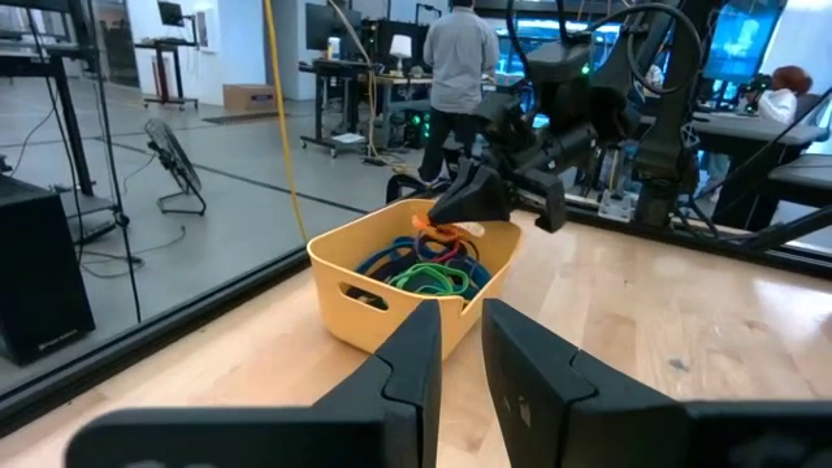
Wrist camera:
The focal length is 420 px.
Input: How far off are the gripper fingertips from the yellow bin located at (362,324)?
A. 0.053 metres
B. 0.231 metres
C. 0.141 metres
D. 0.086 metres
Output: B
